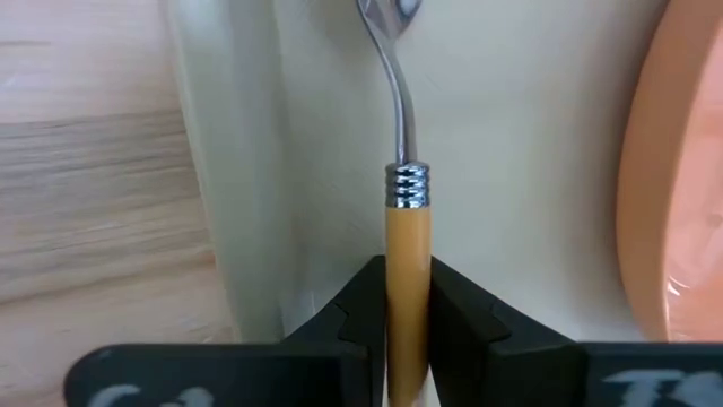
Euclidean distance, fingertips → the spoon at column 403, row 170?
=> 1.6 in
